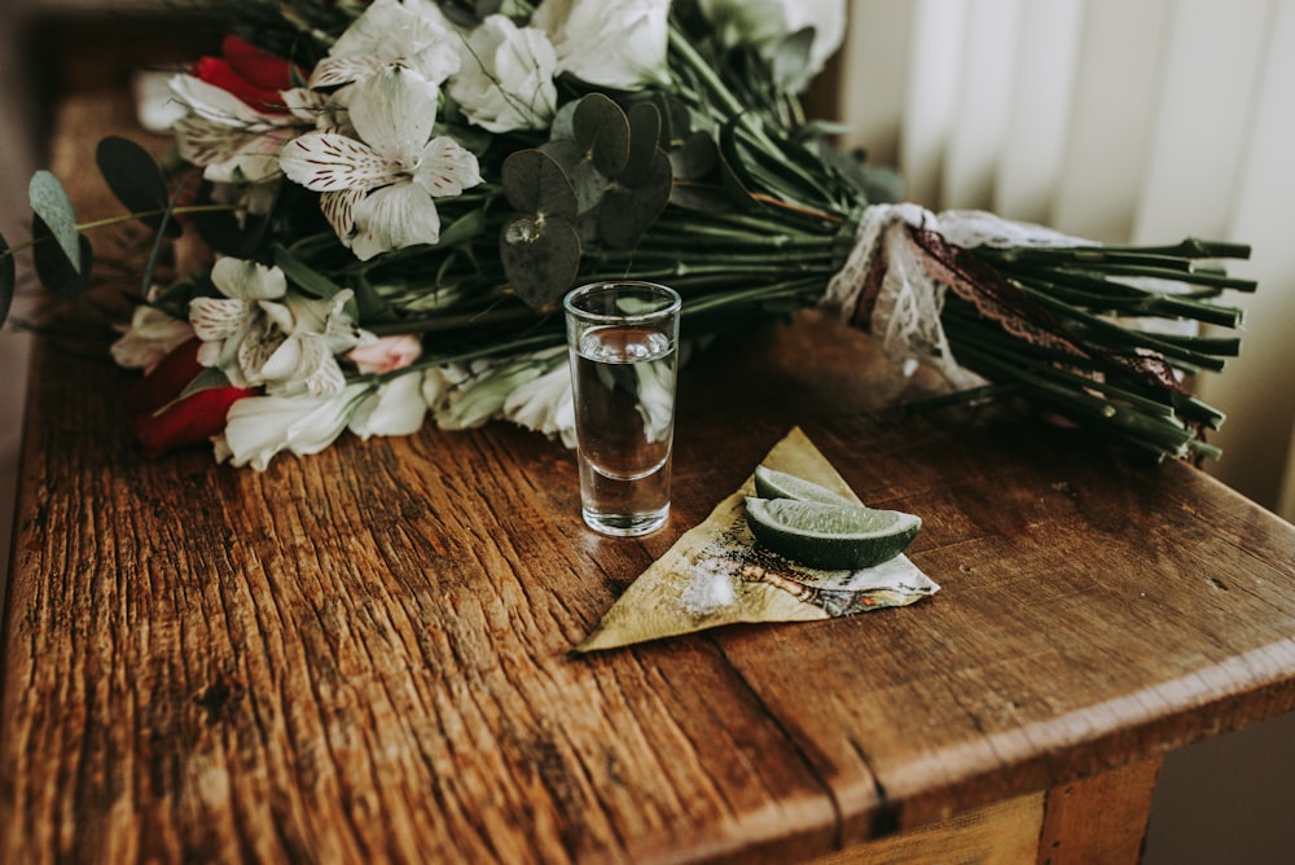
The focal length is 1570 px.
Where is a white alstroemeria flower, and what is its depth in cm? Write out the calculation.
Pixel: (385, 165)
Edge pixels: (349, 245), (424, 79)
Span in the image = √((424 - 349)² + (245 - 79)²) = 182 px
True span ≈ 6.7 cm
Distance = focal length · true span / span in the image = 1570 · 6.7 / 182 = 57.8 cm
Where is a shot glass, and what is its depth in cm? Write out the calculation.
Pixel: (623, 402)
Edge pixels: (623, 280), (626, 536)
Span in the image = √((626 - 623)² + (536 - 280)²) = 256 px
True span ≈ 9.4 cm
Distance = focal length · true span / span in the image = 1570 · 9.4 / 256 = 57.6 cm
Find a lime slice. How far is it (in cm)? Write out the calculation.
Pixel: (830, 532)
Edge pixels: (747, 523), (912, 540)
Span in the image = √((912 - 747)² + (540 - 523)²) = 166 px
True span ≈ 5.9 cm
Distance = focal length · true span / span in the image = 1570 · 5.9 / 166 = 55.8 cm
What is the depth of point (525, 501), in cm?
61.7
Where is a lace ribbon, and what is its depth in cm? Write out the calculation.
Pixel: (922, 279)
Edge pixels: (829, 284), (1088, 242)
Span in the image = √((1088 - 829)² + (284 - 242)²) = 262 px
True span ≈ 11.0 cm
Distance = focal length · true span / span in the image = 1570 · 11.0 / 262 = 65.9 cm
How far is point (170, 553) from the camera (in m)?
0.587
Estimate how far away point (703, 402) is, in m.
0.696
